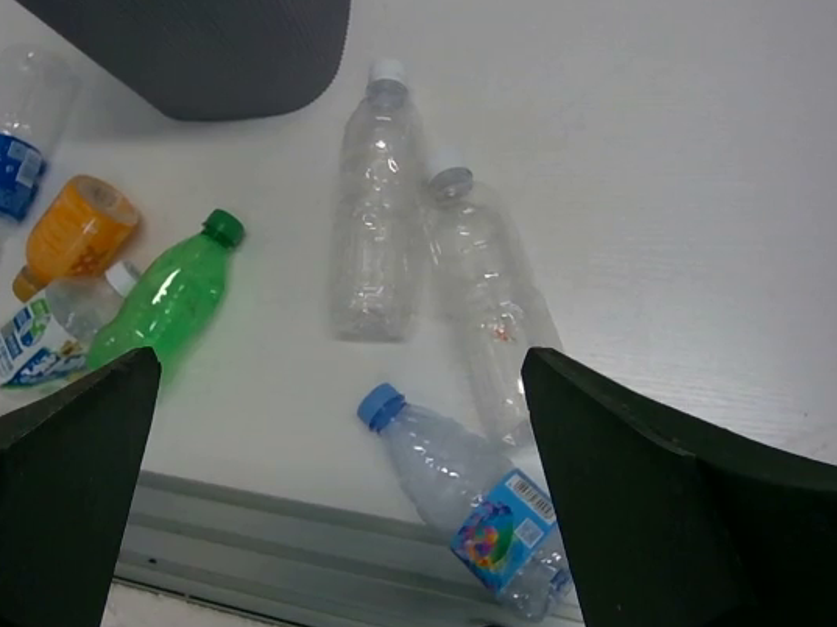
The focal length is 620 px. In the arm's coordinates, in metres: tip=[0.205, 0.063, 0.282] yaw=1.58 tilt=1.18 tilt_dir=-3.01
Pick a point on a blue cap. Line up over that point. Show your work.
Blue cap: at (385, 401)
Going straight down, the gripper lands at: (472, 429)
Error right in the picture ≈ -0.051 m
Error up in the picture ≈ 0.017 m
Picture right, in the arm's axes = (cos(yaw), sin(yaw)) = (cos(1.58), sin(1.58)) = (-0.009, 1.000)
Picture up, in the arm's axes = (-sin(yaw), cos(yaw)) = (-1.000, -0.009)
Move = error right × picture right + error up × picture up = -0.051 × (-0.009, 1.000) + 0.017 × (-1.000, -0.009) = (-0.017, -0.051) m
Target = tip + move = (0.205, 0.063) + (-0.017, -0.051) = (0.188, 0.012) m
Length of the move = √((-0.017)² + (-0.051)²) = 0.054 m
Lined up already (within 0.02 m)? 0.054 ≥ 0.02, so no
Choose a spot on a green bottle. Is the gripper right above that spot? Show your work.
Green bottle: at (173, 300)
Going straight down, the gripper lands at: (472, 429)
Error right in the picture ≈ -0.209 m
Error up in the picture ≈ 0.097 m
Picture right, in the arm's axes = (cos(yaw), sin(yaw)) = (cos(1.58), sin(1.58)) = (-0.009, 1.000)
Picture up, in the arm's axes = (-sin(yaw), cos(yaw)) = (-1.000, -0.009)
Move = error right × picture right + error up × picture up = -0.209 × (-0.009, 1.000) + 0.097 × (-1.000, -0.009) = (-0.095, -0.210) m
Target = tip + move = (0.205, 0.063) + (-0.095, -0.210) = (0.110, -0.147) m
Length of the move = √((-0.095)² + (-0.210)²) = 0.230 m
Lined up (within 0.02 m)? 0.230 ≥ 0.02, so no
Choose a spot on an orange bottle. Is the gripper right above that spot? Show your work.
Orange bottle: at (91, 220)
Going straight down, the gripper lands at: (472, 429)
Error right in the picture ≈ -0.279 m
Error up in the picture ≈ 0.164 m
Picture right, in the arm's axes = (cos(yaw), sin(yaw)) = (cos(1.58), sin(1.58)) = (-0.009, 1.000)
Picture up, in the arm's axes = (-sin(yaw), cos(yaw)) = (-1.000, -0.009)
Move = error right × picture right + error up × picture up = -0.279 × (-0.009, 1.000) + 0.164 × (-1.000, -0.009) = (-0.161, -0.280) m
Target = tip + move = (0.205, 0.063) + (-0.161, -0.280) = (0.044, -0.217) m
Length of the move = √((-0.161)² + (-0.280)²) = 0.323 m
Lined up (within 0.02 m)? 0.323 ≥ 0.02, so no
